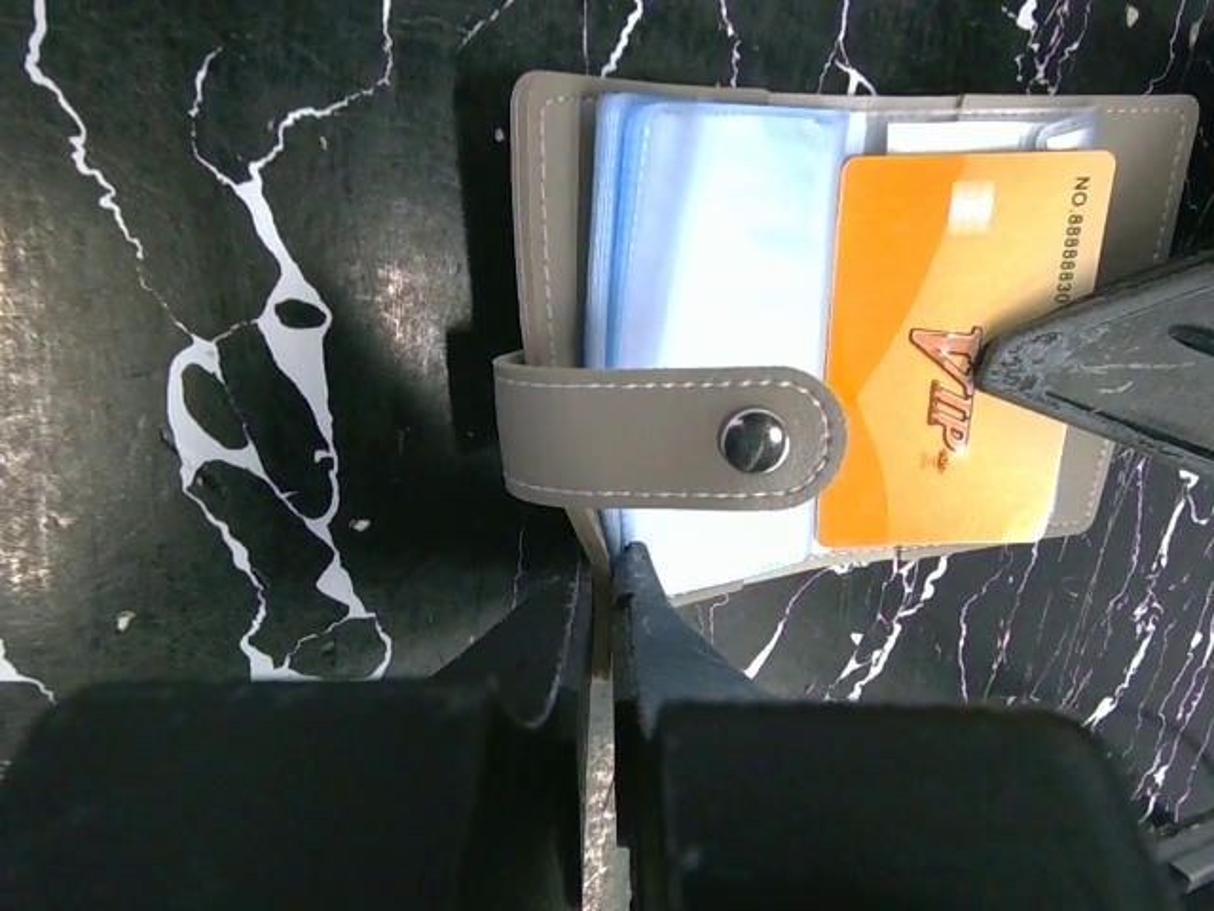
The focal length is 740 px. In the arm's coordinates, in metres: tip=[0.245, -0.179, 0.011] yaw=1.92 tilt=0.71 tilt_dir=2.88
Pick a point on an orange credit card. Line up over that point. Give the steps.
Orange credit card: pixel (958, 245)
Spot straight below the gripper: (588, 548)
Error right in the picture ≈ 0.074 m
Error up in the picture ≈ 0.062 m
Picture right, in the arm's axes = (cos(yaw), sin(yaw)) = (cos(1.92), sin(1.92)) = (-0.342, 0.940)
Picture up, in the arm's axes = (-sin(yaw), cos(yaw)) = (-0.940, -0.342)
Move = error right × picture right + error up × picture up = 0.074 × (-0.342, 0.940) + 0.062 × (-0.940, -0.342) = (-0.084, 0.048) m
New position = tip + move = (0.245, -0.179) + (-0.084, 0.048) = (0.161, -0.131) m
Length of the move = √((-0.084)² + 0.048²) = 0.097 m
Lined up before the move (within 0.02 m)? 0.097 ≥ 0.02, so no
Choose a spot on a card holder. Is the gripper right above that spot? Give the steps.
Card holder: pixel (588, 450)
Spot straight below the gripper: (588, 548)
Error right in the picture ≈ -0.016 m
Error up in the picture ≈ 0.032 m
Picture right, in the arm's axes = (cos(yaw), sin(yaw)) = (cos(1.92), sin(1.92)) = (-0.342, 0.940)
Picture up, in the arm's axes = (-sin(yaw), cos(yaw)) = (-0.940, -0.342)
Move = error right × picture right + error up × picture up = -0.016 × (-0.342, 0.940) + 0.032 × (-0.940, -0.342) = (-0.025, -0.026) m
New position = tip + move = (0.245, -0.179) + (-0.025, -0.026) = (0.220, -0.205) m
Length of the move = √((-0.025)² + (-0.026)²) = 0.036 m
Lined up (within 0.02 m)? 0.036 ≥ 0.02, so no
